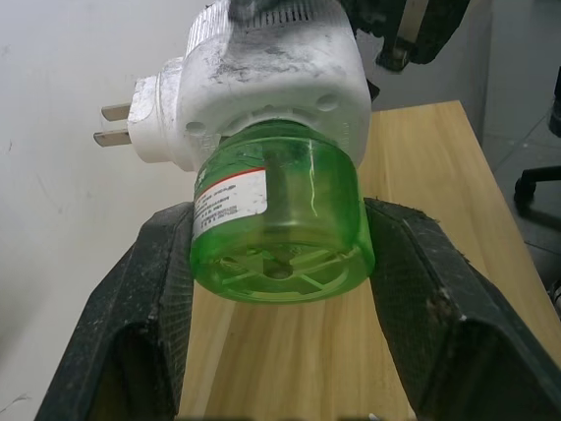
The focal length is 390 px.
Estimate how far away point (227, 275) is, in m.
0.08
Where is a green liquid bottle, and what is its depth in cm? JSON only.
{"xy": [281, 210], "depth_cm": 7.3}
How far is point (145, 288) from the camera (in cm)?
6.4
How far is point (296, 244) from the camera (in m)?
0.07
